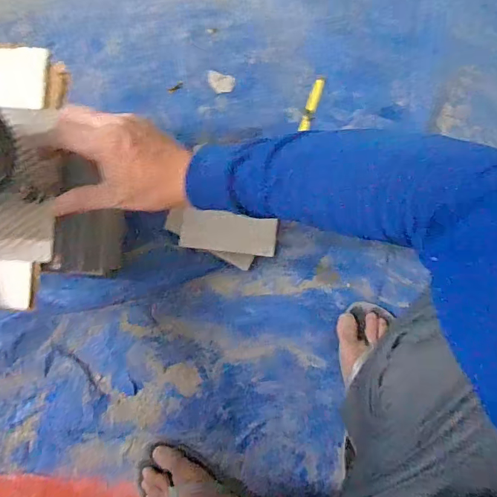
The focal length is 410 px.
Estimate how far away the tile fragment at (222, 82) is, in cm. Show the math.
Opposite edges: (207, 82), (235, 82)
Real span ≈ 4.7 cm
Span in the image = 235 - 207 = 28 px
Distance = focal length · real span / span in the image = 410 · 4.7 / 28 = 68.8 cm
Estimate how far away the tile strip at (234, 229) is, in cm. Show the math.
Opposite edges: (181, 226), (277, 237)
Real span ≈ 15.4 cm
Span in the image = √((277 - 181)² + (237 - 226)²) = 97 px
Distance = focal length · real span / span in the image = 410 · 15.4 / 97 = 65.1 cm
